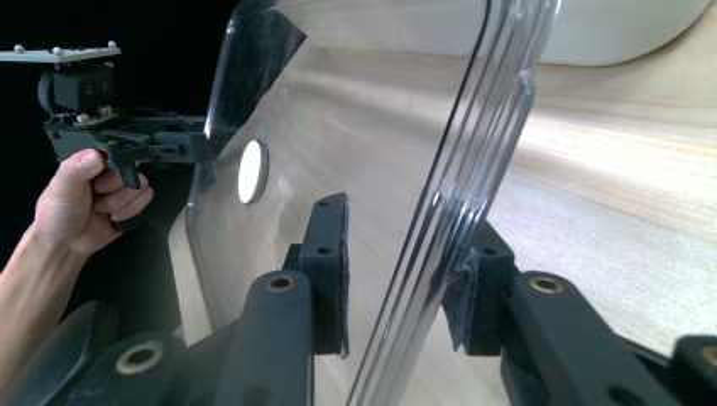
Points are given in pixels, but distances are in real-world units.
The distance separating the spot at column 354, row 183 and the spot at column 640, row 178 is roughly 128 millimeters.
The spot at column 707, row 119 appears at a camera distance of 106 millimeters.
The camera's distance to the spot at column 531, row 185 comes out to 132 millimeters.
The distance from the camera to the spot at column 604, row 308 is 101 millimeters.
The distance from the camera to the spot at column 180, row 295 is 284 millimeters.
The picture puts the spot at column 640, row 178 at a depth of 110 millimeters.
